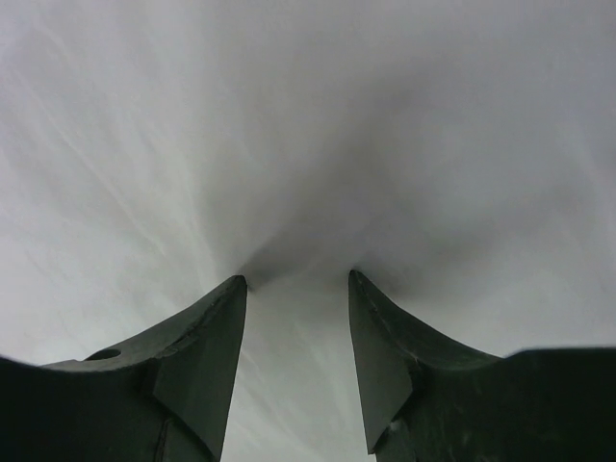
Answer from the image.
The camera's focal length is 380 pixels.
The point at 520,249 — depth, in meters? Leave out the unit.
0.127
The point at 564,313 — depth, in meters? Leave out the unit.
0.133
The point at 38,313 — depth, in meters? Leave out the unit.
0.186
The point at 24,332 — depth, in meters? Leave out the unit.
0.196
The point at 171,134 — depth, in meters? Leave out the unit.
0.132
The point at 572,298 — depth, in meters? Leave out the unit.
0.130
